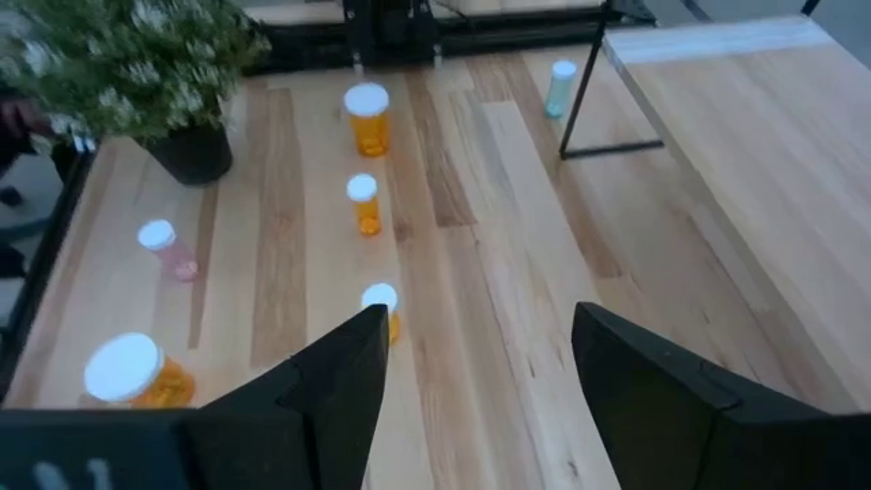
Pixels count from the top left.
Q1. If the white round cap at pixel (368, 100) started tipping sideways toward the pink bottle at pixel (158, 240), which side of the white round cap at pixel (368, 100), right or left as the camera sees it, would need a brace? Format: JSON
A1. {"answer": "left"}

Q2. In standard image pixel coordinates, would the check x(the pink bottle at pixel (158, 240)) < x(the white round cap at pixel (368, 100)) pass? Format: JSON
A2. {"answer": "yes"}

